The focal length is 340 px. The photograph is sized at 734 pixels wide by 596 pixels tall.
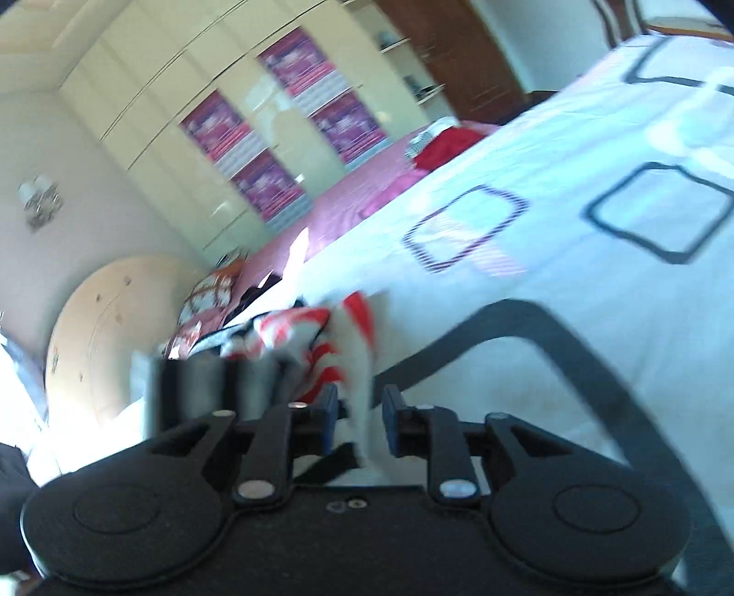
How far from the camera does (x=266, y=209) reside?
8.111 feet

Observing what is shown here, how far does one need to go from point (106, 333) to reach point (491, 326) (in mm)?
1735

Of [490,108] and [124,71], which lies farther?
[490,108]

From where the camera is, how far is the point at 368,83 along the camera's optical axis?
2.06 m

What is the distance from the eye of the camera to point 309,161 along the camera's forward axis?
2328mm

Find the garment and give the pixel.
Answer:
(321, 330)

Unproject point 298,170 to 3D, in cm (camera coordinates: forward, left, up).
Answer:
(235.2, 44.6, 105.2)

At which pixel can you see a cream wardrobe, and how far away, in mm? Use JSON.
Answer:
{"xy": [181, 112], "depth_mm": 1929}

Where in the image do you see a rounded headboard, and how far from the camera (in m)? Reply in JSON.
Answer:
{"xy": [106, 321], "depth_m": 1.365}

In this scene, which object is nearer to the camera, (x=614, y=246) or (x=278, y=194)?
(x=614, y=246)

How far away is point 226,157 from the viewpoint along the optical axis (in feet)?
7.22

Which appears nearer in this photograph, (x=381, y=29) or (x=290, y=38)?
(x=290, y=38)

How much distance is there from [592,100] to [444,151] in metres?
0.83

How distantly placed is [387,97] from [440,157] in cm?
147.3

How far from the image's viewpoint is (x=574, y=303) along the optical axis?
6.85 inches

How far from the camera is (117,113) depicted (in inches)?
70.27

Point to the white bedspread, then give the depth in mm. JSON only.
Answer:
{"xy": [551, 298], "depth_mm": 189}

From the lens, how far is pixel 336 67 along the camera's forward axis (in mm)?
1964

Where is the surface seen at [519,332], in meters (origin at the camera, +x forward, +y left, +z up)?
(0.190, -0.096, -0.011)

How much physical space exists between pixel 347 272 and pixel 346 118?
2.26 meters

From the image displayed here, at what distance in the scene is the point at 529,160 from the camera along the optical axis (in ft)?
1.00
